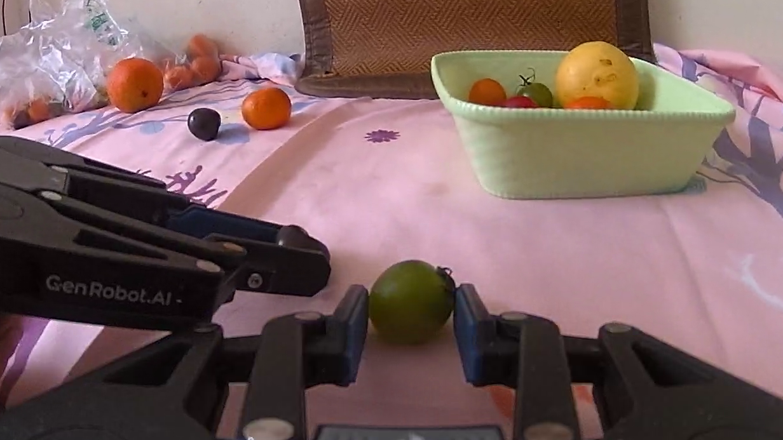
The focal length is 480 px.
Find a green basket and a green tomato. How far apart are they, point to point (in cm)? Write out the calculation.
Green basket: at (522, 153), depth ≈ 22.9 cm
Green tomato: at (413, 293), depth ≈ 14.2 cm
Difference in the image plane ≈ 7.3 cm
Depth difference = 22.9 - 14.2 = 8.7 cm
Total distance = √(difference in the image plane² + depth difference²) = √(7.3² + 8.7²) = 11.4 cm
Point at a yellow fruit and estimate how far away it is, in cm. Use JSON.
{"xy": [593, 70], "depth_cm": 31.4}
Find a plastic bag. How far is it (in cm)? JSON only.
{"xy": [49, 70], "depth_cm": 49.9}
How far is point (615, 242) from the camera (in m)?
0.21
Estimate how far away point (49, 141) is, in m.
0.41
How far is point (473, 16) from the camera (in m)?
0.48
